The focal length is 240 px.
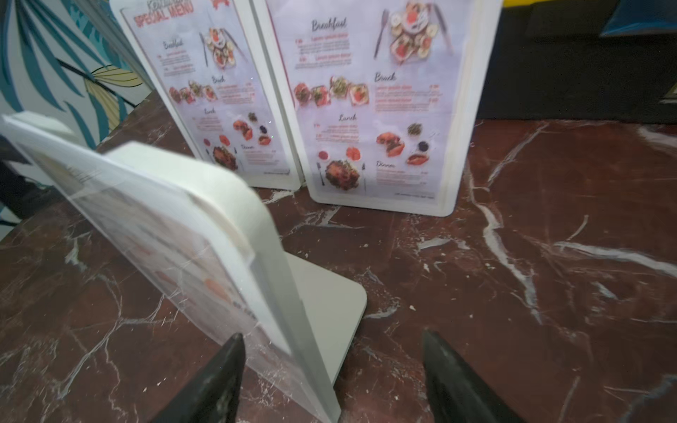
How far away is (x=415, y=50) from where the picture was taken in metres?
0.170

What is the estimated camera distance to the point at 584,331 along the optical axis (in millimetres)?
188

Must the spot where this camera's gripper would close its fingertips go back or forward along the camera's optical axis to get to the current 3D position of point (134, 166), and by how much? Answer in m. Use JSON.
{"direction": "back", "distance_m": 0.032}

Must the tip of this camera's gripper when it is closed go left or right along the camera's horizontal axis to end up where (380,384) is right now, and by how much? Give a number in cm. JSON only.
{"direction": "right", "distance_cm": 4.0}

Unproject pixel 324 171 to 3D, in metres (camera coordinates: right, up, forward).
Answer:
(-0.010, 0.040, 0.276)

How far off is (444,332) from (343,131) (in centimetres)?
19.6

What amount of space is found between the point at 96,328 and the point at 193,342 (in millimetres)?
148

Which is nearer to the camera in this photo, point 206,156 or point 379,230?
point 379,230

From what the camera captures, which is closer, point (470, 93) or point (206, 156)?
point (470, 93)

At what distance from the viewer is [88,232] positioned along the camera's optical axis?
402 mm

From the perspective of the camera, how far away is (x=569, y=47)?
0.750ft

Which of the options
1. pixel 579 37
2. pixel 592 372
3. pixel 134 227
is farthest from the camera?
pixel 579 37

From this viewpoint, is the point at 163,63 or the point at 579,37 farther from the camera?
the point at 163,63

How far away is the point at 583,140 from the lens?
0.275 m

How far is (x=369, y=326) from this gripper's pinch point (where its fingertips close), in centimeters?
14.5

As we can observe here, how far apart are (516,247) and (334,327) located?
19.2 centimetres

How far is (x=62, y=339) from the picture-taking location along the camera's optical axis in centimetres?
29.9

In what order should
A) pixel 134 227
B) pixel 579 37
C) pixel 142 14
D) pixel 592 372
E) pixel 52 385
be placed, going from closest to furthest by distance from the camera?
pixel 134 227
pixel 592 372
pixel 579 37
pixel 142 14
pixel 52 385

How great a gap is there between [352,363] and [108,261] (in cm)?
38.2

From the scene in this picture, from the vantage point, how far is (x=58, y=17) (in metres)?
0.536

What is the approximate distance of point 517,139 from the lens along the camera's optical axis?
296 millimetres

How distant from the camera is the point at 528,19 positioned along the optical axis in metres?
0.217

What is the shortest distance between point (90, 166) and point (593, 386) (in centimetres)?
31.6

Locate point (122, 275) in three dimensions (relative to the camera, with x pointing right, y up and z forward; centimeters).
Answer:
(-29.4, -8.8, 33.2)

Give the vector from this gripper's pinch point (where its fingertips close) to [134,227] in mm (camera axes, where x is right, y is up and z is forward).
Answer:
(-91, 42, 13)

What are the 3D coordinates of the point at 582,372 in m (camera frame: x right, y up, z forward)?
(0.185, -0.113, 0.176)

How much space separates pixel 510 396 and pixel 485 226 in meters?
0.137
